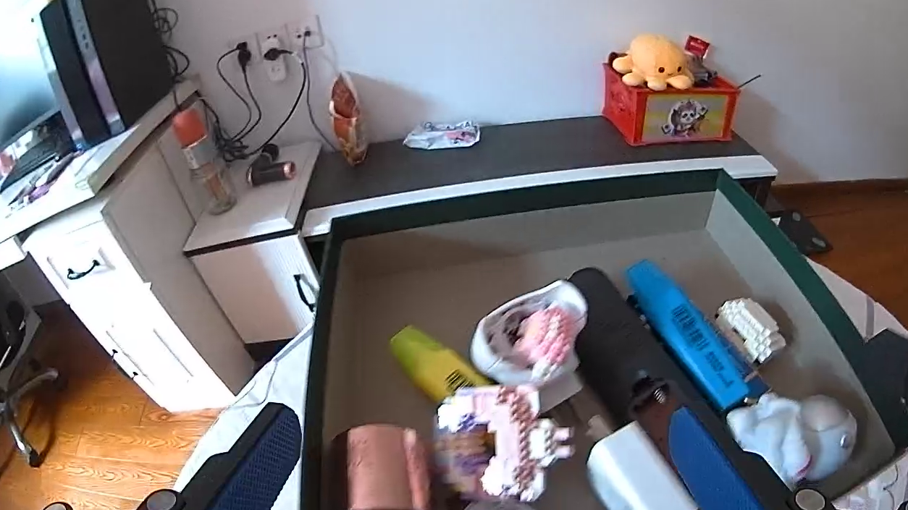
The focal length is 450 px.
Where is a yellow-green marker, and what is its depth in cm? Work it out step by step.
Pixel: (438, 362)
Opposite edges: (416, 387), (452, 349)
Size in the image = √((452 − 416)² + (387 − 349)²) = 52 px
Actual size ≈ 2.8 cm
Depth = focal length × actual size ÷ size in the image = 450 × 2.8 ÷ 52 = 24.2 cm
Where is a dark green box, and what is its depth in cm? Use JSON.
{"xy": [316, 380], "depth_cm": 19.5}
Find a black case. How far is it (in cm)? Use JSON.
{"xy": [619, 351], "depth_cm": 22.3}
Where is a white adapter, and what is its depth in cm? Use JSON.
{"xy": [641, 485], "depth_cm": 15.7}
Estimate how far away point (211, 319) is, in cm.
96.1
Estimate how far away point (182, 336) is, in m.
0.833
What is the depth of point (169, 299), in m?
0.798
